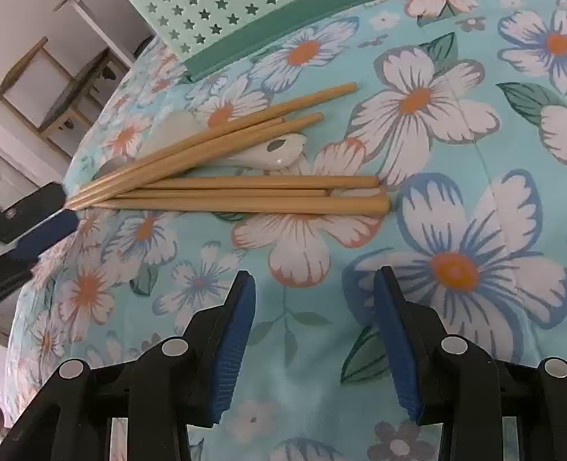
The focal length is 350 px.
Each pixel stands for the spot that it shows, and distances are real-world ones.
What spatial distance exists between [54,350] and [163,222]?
0.12m

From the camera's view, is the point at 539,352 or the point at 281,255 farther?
the point at 281,255

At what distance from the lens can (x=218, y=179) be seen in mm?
176

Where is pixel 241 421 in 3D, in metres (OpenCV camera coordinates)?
(-0.016, 0.067, 0.109)

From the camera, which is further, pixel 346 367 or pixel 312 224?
pixel 312 224

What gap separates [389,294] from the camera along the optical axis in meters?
0.10

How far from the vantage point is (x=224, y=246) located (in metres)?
0.15

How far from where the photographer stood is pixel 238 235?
0.16 meters

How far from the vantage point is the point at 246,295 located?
0.366 feet

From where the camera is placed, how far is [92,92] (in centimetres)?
145.8

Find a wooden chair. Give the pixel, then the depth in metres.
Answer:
(61, 87), 1.377 metres

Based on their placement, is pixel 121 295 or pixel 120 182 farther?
pixel 120 182

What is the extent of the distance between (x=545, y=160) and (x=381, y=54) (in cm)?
10.0

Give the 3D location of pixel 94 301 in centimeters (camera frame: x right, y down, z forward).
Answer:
(-11.0, 4.3, 18.2)

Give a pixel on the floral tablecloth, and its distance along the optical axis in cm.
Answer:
(563, 138), 9.7 cm

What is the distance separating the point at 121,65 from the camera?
4.409ft

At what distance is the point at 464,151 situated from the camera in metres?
0.11

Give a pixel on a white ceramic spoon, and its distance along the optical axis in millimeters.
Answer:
(276, 156), 166 millimeters

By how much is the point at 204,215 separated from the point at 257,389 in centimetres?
9.4

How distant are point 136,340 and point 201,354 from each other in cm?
9.3
